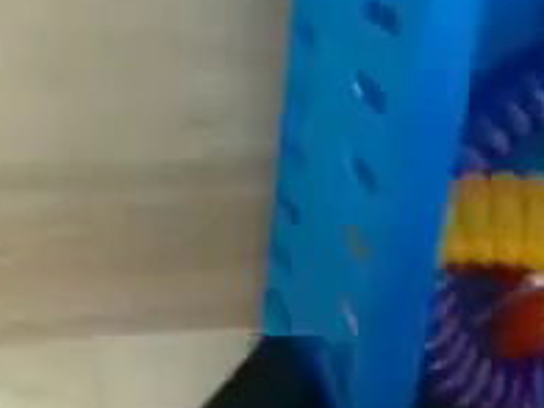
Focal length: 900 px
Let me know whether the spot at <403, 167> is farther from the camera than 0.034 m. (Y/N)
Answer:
Y.
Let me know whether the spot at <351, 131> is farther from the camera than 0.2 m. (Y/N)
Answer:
N.
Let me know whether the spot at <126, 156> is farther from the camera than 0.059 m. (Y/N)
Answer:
Y.
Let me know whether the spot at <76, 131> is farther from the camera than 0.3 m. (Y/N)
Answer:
N.
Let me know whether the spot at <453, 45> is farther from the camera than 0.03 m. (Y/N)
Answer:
Y.
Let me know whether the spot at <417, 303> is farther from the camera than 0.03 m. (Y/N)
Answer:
Y.
